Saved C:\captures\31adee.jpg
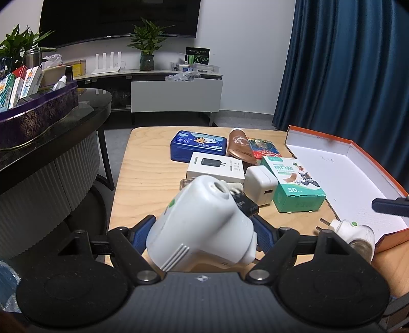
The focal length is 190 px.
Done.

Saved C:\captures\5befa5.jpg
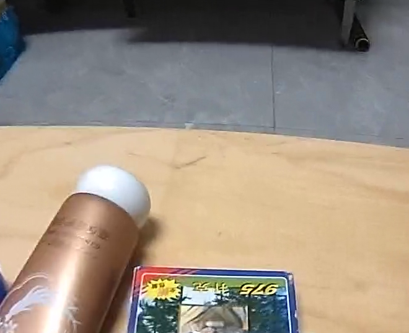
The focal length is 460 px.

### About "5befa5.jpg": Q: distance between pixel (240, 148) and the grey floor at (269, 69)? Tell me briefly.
roughly 87.5 cm

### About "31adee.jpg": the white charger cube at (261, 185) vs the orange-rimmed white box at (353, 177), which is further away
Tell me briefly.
That would be the orange-rimmed white box.

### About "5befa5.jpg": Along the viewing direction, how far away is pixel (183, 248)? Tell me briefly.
It's 19.5 cm away.

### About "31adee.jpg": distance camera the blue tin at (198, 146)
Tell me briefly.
Roughly 29.8 cm from the viewpoint.

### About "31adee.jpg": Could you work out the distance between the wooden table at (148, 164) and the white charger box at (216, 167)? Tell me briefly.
About 11.2 cm apart.

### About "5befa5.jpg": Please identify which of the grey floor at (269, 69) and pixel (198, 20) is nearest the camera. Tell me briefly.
The grey floor at (269, 69) is closest.

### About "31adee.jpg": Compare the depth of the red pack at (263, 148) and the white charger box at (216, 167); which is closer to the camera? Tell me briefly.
The white charger box is the nearer one.

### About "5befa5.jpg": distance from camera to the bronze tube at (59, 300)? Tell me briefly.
About 14.0 cm.

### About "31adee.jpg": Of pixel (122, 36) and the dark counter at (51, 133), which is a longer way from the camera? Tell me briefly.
Farther: pixel (122, 36)

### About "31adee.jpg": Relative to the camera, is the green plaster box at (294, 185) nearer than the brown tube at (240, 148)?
Yep

